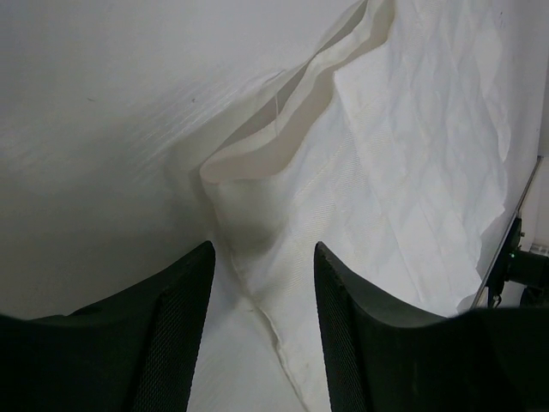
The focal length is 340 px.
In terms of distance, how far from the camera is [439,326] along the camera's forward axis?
0.04 metres

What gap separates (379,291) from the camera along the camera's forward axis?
9.1cm

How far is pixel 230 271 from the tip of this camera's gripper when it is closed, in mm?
24

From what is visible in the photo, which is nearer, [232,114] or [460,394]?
[460,394]

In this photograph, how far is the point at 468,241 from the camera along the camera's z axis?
1.302 ft

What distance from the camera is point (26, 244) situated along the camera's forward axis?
102 mm

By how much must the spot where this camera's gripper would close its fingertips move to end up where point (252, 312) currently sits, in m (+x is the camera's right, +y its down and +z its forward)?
(-0.005, 0.037, 0.027)

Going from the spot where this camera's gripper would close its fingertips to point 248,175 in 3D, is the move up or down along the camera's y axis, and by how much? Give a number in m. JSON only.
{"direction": "up", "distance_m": 0.032}

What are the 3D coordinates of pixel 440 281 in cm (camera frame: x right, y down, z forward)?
(17.8, 7.8, 35.9)

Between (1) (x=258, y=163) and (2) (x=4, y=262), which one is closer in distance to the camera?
(2) (x=4, y=262)

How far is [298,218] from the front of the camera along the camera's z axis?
0.612ft

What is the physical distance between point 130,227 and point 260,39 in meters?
0.10

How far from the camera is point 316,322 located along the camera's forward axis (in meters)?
0.22

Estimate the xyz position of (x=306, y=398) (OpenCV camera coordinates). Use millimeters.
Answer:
(22, 128, 227)

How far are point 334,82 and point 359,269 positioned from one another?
5.08 inches

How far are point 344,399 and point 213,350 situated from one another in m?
0.09

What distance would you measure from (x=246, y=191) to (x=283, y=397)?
138 mm

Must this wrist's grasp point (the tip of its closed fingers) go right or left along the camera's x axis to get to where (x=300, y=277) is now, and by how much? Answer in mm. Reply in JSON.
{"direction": "right", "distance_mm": 21}

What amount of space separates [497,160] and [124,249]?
1.584 feet

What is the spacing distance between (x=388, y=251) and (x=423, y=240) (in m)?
0.06

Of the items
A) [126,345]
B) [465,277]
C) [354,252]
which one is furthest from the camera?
[465,277]

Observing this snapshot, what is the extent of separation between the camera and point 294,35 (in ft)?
0.53

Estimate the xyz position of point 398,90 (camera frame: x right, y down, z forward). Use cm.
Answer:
(8.5, -8.1, 23.0)

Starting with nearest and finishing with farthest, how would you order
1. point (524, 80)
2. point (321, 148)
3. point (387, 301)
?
point (387, 301) < point (321, 148) < point (524, 80)

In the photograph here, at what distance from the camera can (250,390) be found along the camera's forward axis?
18.7 centimetres

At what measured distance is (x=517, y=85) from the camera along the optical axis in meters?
0.48

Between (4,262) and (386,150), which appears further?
(386,150)
